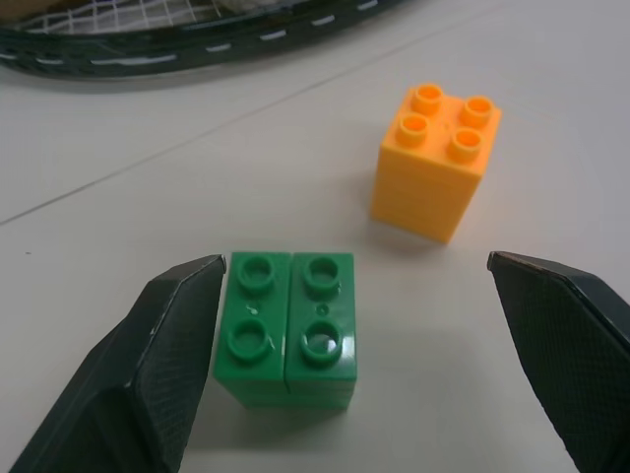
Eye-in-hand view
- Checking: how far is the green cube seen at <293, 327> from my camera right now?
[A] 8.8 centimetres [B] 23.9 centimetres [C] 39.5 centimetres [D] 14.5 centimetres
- A
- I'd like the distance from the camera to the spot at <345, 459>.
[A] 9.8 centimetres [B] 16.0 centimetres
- A
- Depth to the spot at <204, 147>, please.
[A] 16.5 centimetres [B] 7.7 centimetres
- A
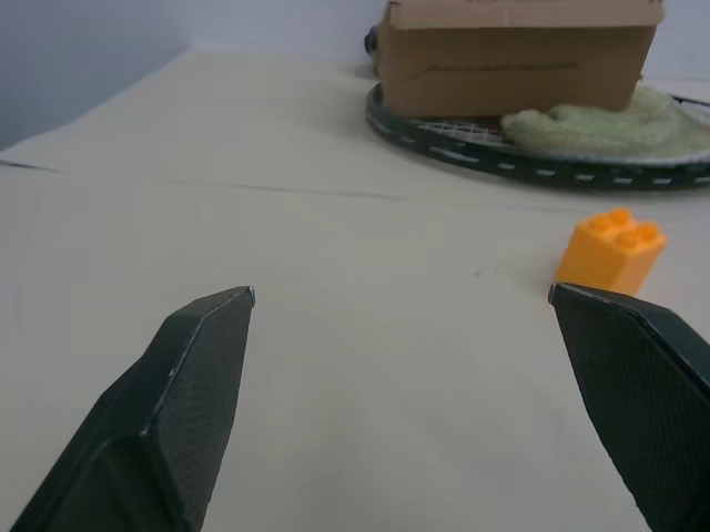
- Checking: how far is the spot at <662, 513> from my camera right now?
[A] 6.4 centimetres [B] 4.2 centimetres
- A
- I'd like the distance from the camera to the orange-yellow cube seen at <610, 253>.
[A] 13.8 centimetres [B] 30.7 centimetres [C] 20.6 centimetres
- C
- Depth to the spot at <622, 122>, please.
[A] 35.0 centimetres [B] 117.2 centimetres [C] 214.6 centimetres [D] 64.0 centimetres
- A
